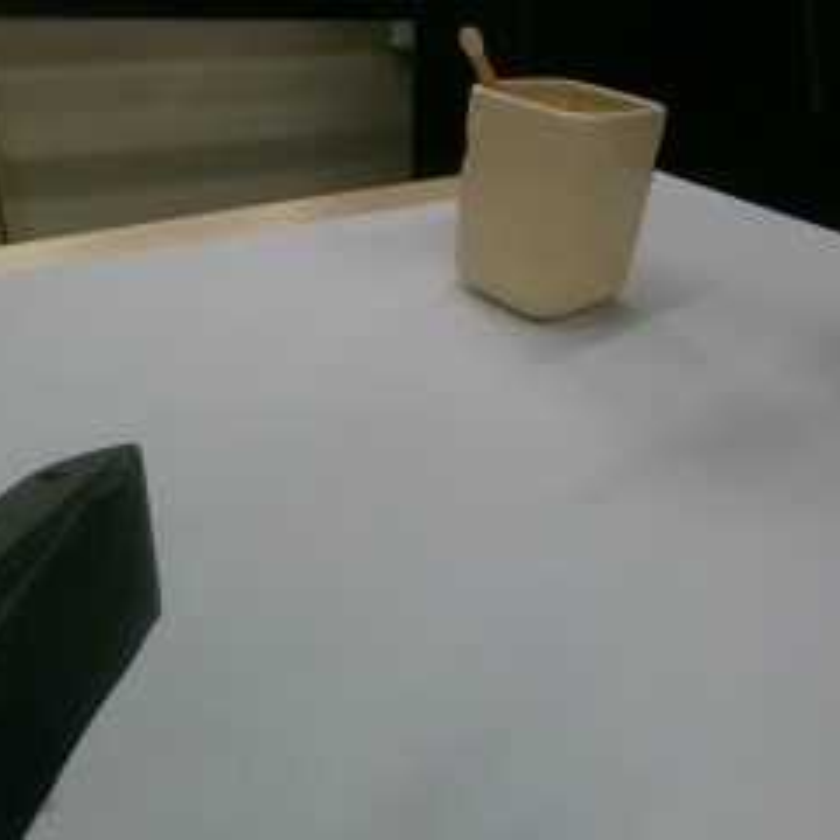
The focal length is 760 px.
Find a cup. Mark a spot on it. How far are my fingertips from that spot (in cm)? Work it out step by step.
Where the fingertips would meet: pixel (506, 470), depth ≈ 11.4 cm
Cup: pixel (554, 194), depth ≈ 37.2 cm
Ahead = object depth - fingertip depth = 37.2 - 11.4 = 25.8 cm
Right of the fingertips ≈ 4.6 cm
Down from the fingertips ≈ -11.8 cm
Straight-line distance = sqrt(ahead^2 + right^2 + down^2) = sqrt(25.8^2 + 4.6^2 + (-11.8)^2) = 28.7 cm
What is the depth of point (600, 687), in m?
0.217
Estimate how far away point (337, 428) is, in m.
0.313
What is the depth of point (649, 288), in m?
0.473
